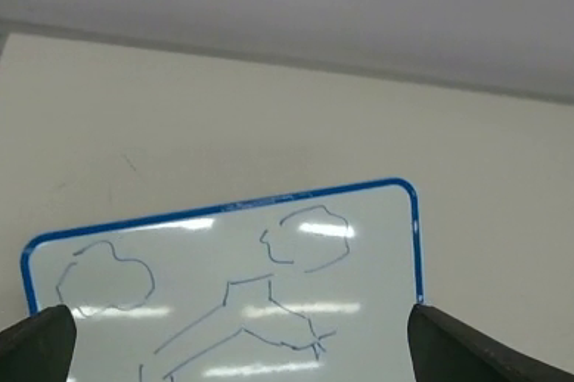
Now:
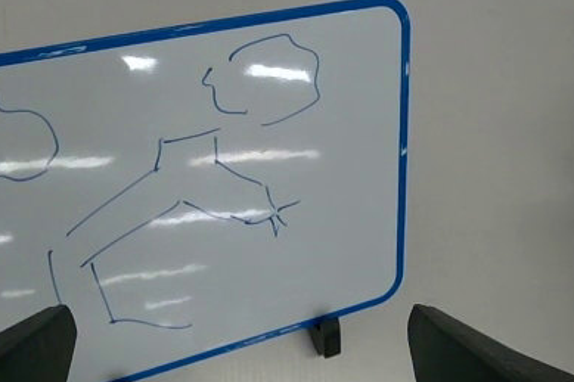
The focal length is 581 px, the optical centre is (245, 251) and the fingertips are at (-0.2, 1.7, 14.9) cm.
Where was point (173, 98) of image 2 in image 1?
[239, 251]
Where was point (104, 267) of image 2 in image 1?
[180, 380]
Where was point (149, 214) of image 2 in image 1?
[218, 338]
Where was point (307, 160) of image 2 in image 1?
[341, 299]
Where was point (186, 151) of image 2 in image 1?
[247, 290]
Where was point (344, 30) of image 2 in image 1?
[366, 202]
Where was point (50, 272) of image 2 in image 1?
out of view
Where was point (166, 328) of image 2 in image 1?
out of view
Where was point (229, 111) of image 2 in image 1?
[280, 261]
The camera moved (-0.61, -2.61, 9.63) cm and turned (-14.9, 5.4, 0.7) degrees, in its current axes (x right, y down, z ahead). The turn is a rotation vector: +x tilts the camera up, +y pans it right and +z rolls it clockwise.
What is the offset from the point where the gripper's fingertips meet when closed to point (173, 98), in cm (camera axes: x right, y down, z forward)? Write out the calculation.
Match in image 1: (239, 251)
Lens distortion: small
Corrected for the turn = (239, 251) rotated by (14.9, -5.4, -0.7) degrees = (182, 96)
Parallax in x = 182 - 173 = 9 px, too small to triangulate
Depth ≈ 30.9 cm
Right of the camera = (x - centre x) * depth / focal length = (173 - 245) * 30.9 / 581 = -3.8 cm
Down from the camera = (y - centre y) * depth / focal length = (98 - 251) * 30.9 / 581 = -8.1 cm
Offset = (right, down, depth) - fingertips = (-3.8, -8.1, 30.9) - (-0.2, 1.7, 14.9) = (-3.6, -9.8, 16.0) cm
Between the fingers? no
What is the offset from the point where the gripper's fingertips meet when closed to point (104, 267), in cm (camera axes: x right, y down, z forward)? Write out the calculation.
Match in image 1: (180, 380)
Lens distortion: small
Corrected for the turn = (180, 380) rotated by (14.9, -5.4, -0.7) degrees = (126, 229)
Parallax in y = 229 - 267 = -38 px
Pixels from centre = 229 - 251 = -22 px
Depth = (focal length * move down - pixels from centre * move ahead) / parallax = (581 * (-2.61) - (-22) * 9.63) / (-38) = (-1516.41 - (-211.86)) / (-38) = -1304.55 / (-38) = 34.3 cm
Right of the camera = (x - centre x) * depth / focal length = (104 - 245) * 34.3 / 581 = -8.3 cm
Down from the camera = (y - centre y) * depth / focal length = (267 - 251) * 34.3 / 581 = 0.9 cm
Offset = (right, down, depth) - fingertips = (-8.3, 0.9, 34.3) - (-0.2, 1.7, 14.9) = (-8.1, -0.8, 19.4) cm
Between the fingers? no
